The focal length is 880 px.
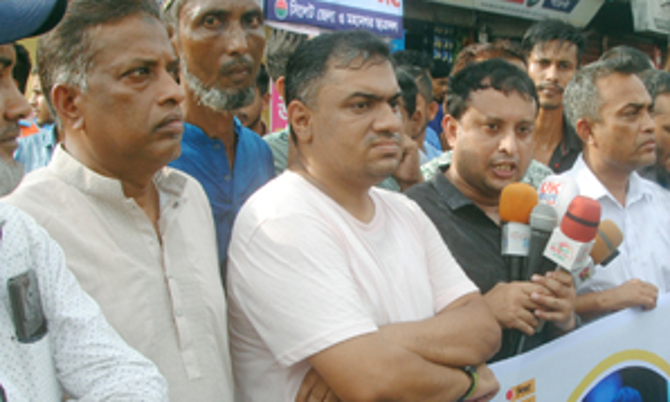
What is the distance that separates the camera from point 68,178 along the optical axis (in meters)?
2.16

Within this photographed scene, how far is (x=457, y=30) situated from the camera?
1136 centimetres

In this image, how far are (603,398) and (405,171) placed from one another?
4.63ft

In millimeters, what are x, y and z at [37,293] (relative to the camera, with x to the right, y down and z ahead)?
(-554, 176, 1746)

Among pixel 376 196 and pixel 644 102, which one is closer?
pixel 376 196

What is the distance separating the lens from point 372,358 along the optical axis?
200cm

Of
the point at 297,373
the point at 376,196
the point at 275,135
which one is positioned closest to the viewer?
the point at 297,373

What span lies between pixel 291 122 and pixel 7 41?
92cm

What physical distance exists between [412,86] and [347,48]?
132 centimetres

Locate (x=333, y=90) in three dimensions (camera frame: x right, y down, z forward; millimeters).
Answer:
(3, -292, 2385)

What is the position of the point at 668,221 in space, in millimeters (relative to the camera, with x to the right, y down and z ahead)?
(1313, 78, 3339)

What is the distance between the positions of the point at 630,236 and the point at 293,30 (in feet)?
8.93

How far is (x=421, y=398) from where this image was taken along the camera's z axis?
205 cm

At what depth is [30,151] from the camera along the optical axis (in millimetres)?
4933

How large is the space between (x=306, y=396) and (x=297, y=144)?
72cm

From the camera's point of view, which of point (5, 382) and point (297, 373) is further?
point (297, 373)

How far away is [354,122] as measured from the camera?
2.35 m

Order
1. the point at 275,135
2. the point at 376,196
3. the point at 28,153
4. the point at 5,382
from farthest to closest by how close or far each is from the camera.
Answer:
1. the point at 28,153
2. the point at 275,135
3. the point at 376,196
4. the point at 5,382

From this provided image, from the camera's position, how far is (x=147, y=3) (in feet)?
7.45

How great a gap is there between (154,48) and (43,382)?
2.90 feet

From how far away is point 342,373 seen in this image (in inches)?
78.4

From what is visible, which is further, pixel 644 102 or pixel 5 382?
pixel 644 102

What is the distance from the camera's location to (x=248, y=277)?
7.18 ft
